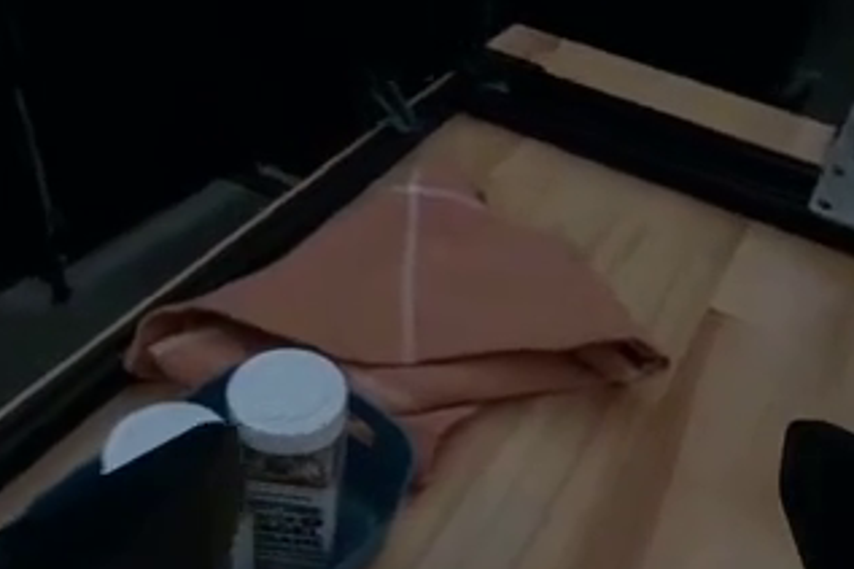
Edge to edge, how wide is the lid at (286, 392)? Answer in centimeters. 4.4 cm
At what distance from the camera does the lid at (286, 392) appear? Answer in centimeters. 33.4 cm
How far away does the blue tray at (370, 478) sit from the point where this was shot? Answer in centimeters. 40.6 cm
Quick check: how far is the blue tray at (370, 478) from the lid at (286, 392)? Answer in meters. 0.090 m
